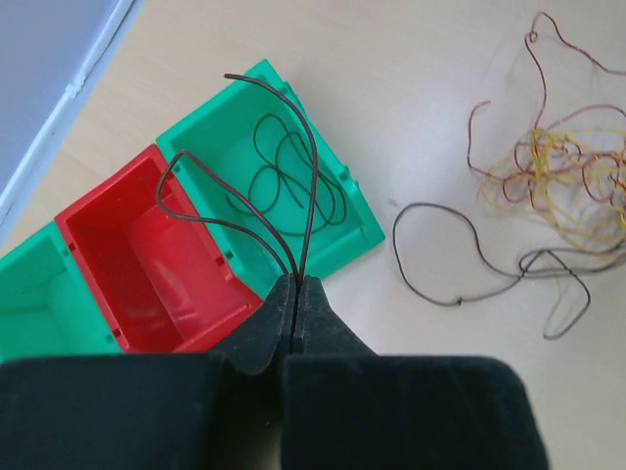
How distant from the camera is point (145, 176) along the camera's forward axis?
35.5 cm

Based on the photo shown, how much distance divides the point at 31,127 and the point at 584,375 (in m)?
0.626

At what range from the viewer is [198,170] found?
13.77 inches

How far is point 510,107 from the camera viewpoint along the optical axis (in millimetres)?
355

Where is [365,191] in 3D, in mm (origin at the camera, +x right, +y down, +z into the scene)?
(48, -48, 375)

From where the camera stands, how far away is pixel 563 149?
344mm

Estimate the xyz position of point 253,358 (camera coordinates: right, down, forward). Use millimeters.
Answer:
(-12, 22, 72)

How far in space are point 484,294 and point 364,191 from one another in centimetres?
14.7

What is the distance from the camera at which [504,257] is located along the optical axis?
0.348 m

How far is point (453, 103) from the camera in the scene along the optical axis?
36.5cm

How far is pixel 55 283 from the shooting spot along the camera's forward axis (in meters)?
0.424

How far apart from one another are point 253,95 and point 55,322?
33.3 cm

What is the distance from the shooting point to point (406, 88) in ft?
1.228

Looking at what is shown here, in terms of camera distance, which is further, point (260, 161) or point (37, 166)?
point (37, 166)

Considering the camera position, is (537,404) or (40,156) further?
(40,156)

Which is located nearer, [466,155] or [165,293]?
[466,155]

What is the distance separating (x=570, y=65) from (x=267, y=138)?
29.2cm

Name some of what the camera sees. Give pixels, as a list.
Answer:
- loose dark strand (440, 255)
- curled black strand (279, 170)
- thin dark cable strand (310, 196)
